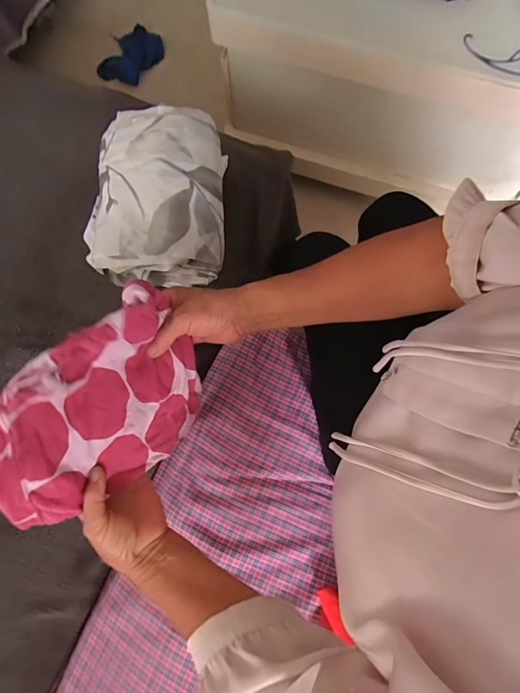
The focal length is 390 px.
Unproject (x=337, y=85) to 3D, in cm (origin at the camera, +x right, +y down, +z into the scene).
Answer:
(14.4, -48.3, 71.3)

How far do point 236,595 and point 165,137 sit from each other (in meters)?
0.538

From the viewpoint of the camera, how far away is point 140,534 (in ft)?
1.250

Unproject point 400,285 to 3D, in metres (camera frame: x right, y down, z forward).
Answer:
(0.126, -0.055, 0.346)

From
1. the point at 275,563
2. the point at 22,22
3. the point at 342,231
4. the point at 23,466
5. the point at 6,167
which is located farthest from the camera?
the point at 22,22

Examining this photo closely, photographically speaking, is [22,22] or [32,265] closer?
[32,265]

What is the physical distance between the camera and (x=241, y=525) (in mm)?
483

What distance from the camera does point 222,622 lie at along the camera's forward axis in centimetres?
32.9

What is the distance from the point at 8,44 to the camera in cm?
109.6

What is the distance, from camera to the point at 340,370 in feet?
1.690

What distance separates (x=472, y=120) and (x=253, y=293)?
1.853 feet

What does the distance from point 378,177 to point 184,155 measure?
0.547m

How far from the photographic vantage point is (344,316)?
39.0 cm

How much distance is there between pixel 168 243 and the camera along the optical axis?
0.487 m

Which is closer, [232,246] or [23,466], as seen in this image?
[23,466]

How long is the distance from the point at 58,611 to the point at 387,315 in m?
0.524

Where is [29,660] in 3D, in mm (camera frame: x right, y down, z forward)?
(-274, 372, 457)

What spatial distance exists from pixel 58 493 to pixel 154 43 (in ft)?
4.728

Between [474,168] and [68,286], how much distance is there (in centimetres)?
79.6

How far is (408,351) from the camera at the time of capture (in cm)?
28.0

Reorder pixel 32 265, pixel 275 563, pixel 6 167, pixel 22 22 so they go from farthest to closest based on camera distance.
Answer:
pixel 22 22 > pixel 6 167 > pixel 32 265 > pixel 275 563

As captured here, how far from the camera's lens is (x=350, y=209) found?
98.0 cm

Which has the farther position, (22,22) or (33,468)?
(22,22)
